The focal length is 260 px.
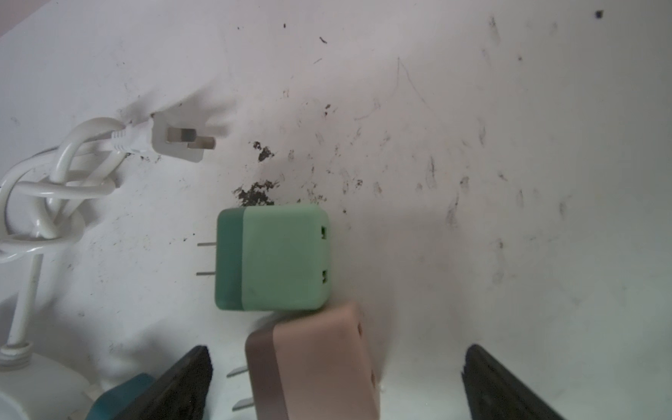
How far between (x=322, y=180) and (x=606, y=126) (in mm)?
127

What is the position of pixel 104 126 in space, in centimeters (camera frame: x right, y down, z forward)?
(-12.1, -4.1, 13.4)

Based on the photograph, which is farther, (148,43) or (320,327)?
(148,43)

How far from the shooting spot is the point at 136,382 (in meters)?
0.124

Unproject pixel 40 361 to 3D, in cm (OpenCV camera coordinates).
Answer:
(-16.2, 7.8, 14.2)

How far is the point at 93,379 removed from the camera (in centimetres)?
14.0

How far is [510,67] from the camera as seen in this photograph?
0.397ft

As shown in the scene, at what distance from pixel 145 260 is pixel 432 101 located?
0.573 ft

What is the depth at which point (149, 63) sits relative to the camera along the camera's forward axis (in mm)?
165

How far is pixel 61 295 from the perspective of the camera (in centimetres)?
15.3

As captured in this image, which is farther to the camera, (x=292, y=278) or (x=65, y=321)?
(x=65, y=321)

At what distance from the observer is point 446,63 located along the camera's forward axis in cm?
12.7

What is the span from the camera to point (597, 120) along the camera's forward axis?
0.364 feet

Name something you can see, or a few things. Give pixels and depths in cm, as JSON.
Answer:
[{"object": "green plug", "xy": [282, 255], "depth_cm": 10.4}, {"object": "pink plug", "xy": [320, 382], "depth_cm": 9.6}]

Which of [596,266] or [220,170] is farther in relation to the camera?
[220,170]

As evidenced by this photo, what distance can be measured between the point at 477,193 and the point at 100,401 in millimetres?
186

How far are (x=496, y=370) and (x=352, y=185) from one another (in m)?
0.087

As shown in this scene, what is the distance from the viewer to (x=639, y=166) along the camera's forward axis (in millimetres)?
106
